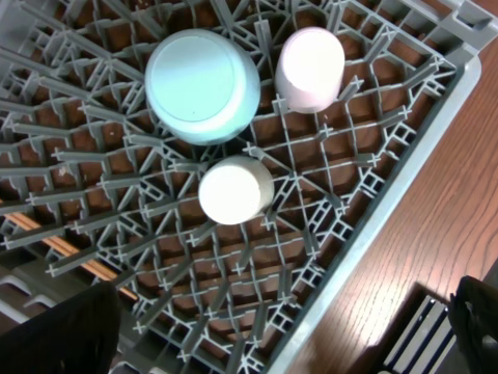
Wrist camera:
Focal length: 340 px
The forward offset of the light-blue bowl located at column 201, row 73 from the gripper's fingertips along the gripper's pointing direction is 26.1 cm.
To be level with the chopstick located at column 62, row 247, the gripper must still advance 27.0 cm.
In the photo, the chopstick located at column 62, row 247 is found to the left of the gripper.
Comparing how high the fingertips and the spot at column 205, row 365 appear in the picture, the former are higher.
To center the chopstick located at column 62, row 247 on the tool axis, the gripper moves 27.1 cm to the left and 17.1 cm down.
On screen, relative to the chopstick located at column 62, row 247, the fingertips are lower.
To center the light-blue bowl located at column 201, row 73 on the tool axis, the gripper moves 7.6 cm to the left and 3.5 cm up.
